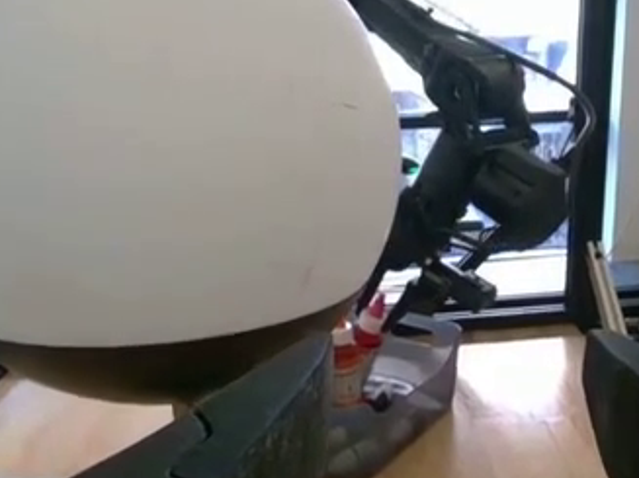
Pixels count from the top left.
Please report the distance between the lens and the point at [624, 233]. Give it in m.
3.067 metres
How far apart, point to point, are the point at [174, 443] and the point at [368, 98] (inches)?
7.3 inches
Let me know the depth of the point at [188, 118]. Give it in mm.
204 millimetres
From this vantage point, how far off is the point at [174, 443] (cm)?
7.0 centimetres
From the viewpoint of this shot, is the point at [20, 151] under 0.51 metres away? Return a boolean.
true
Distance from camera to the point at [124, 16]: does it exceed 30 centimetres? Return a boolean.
false
